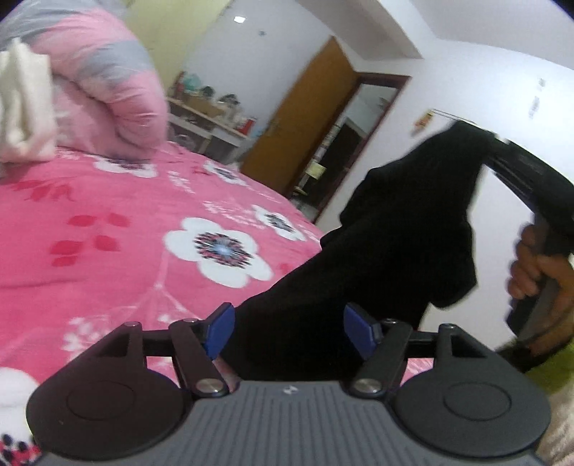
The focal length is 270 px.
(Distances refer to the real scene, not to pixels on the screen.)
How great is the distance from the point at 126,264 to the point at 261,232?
18.77 inches

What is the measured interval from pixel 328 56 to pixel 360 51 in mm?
719

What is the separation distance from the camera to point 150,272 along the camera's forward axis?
14.15 inches

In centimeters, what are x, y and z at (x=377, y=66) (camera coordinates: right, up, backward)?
(97.8, 200.7, -239.7)

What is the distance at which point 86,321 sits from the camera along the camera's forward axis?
8.42 inches

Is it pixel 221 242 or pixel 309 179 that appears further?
pixel 309 179

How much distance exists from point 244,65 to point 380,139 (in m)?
1.462

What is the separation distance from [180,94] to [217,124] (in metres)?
0.430

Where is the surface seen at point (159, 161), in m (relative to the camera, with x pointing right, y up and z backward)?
(-0.443, 0.287, -0.803)

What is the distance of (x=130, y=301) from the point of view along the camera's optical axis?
0.935 ft

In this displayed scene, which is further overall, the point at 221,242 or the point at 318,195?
the point at 318,195

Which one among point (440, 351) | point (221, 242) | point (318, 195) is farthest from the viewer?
point (318, 195)

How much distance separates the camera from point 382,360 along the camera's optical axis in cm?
7.3

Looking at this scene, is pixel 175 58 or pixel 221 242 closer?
pixel 221 242

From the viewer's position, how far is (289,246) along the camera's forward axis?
2.710 feet

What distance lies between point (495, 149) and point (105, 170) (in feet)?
2.406

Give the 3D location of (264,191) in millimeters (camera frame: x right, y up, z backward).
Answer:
(-129, 283, -1359)

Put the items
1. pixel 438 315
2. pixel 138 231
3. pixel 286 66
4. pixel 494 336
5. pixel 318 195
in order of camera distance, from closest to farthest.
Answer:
pixel 138 231
pixel 494 336
pixel 438 315
pixel 286 66
pixel 318 195

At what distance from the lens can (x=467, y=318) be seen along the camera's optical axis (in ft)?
4.071

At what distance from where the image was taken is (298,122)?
2.483 meters

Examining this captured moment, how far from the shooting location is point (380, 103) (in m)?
2.479

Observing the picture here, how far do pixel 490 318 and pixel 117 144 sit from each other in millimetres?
1802

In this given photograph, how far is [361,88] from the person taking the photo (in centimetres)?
266.2
